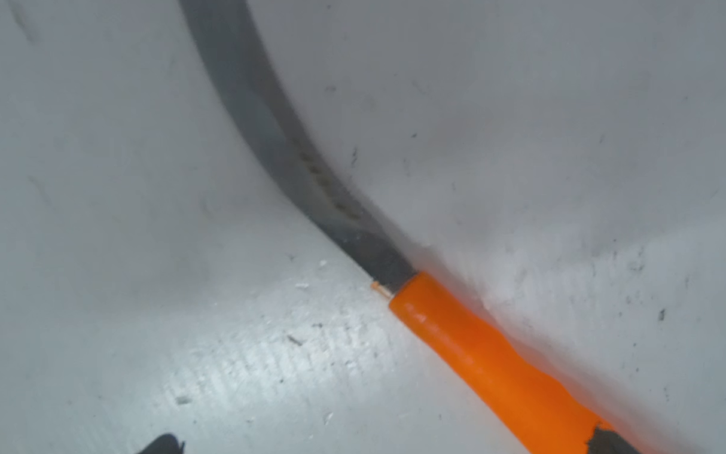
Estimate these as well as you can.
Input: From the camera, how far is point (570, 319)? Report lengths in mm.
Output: 135 millimetres
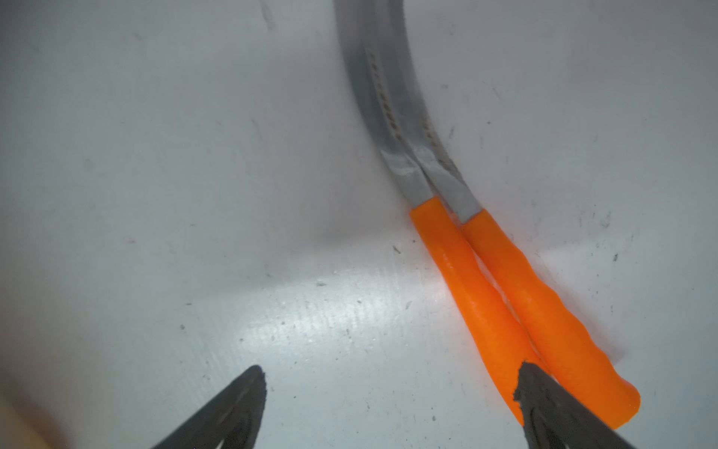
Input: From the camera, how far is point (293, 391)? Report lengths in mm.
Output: 137 millimetres
